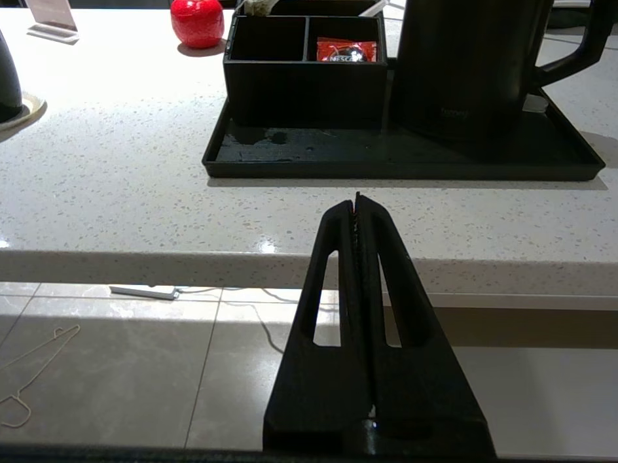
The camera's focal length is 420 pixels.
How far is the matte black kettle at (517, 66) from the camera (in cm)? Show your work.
Physical size ≈ 17.6 cm
Endpoints: (397, 66), (589, 66)
Size in the image = 589 - 397 = 192 px
Distance from the camera = focal length × physical size / size in the image = 420 × 17.6 / 192 = 38.5 cm
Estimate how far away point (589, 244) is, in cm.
32.0
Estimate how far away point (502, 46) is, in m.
0.358
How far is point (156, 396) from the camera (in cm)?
118.5
